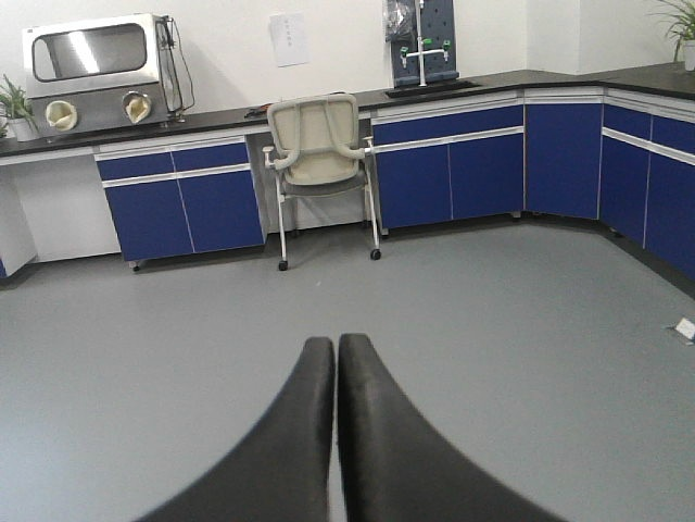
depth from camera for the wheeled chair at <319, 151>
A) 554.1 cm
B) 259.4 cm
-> B)
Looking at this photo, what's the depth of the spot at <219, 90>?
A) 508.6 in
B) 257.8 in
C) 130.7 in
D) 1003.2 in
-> C)
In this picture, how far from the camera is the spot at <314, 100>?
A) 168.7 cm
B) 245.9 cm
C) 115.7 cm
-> B)
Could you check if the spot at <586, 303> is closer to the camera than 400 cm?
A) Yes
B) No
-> A)
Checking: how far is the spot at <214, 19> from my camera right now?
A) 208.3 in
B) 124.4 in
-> B)
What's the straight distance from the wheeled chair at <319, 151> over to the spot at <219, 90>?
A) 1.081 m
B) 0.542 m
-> A)
